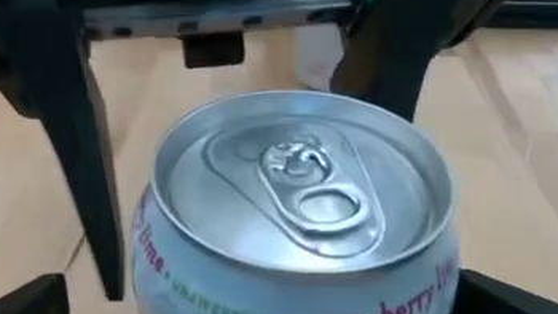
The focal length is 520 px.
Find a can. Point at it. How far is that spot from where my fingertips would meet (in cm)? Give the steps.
Where the fingertips would meet: pixel (255, 305), depth ≈ 10.9 cm
Can: pixel (295, 238), depth ≈ 8.6 cm
Forward = object depth - fingertip depth = 8.6 - 10.9 = -2.3 cm
Right of the fingertips ≈ 0.4 cm
Down from the fingertips ≈ -1.5 cm
Total distance = √(forward² + right² + down²) = √((-2.3)² + 0.4² + (-1.5)²) = 2.8 cm
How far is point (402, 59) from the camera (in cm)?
14.8
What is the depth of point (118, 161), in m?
0.31
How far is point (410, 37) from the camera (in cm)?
14.6
